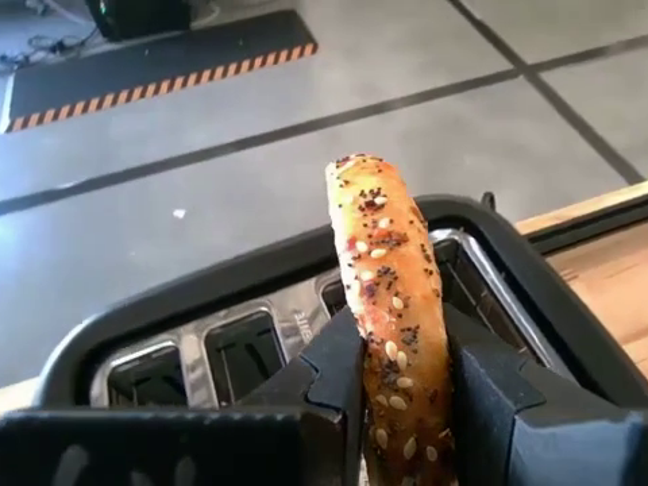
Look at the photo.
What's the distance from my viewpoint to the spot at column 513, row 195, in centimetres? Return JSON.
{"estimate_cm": 154.2}

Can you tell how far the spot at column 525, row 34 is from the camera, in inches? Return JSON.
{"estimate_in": 86.0}

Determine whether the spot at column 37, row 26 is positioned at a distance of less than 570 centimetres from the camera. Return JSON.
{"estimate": true}

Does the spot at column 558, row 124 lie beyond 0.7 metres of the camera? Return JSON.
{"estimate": true}

